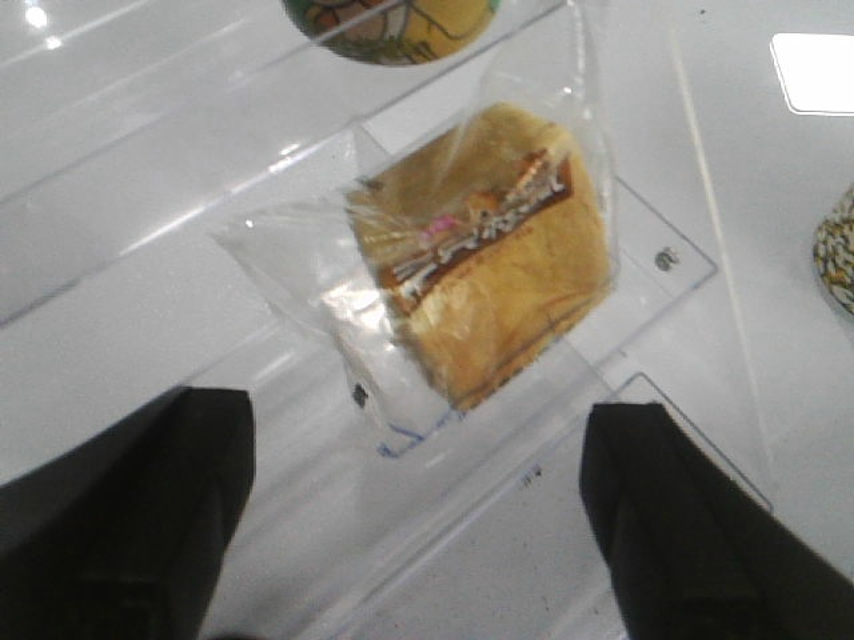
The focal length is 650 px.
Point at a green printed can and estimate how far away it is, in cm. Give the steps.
Pixel: (395, 27)
Endpoints: (300, 33), (482, 33)
Span in pixels = 482 - 300 = 182 px
Real span ~ 5.0 cm
Depth = focal length * real span / span in pixels = 650 * 5.0 / 182 = 17.9 cm
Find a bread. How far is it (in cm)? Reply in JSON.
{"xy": [486, 252], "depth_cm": 18.7}
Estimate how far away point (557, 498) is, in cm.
31.8
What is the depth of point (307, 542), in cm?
30.3
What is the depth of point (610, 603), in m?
0.30
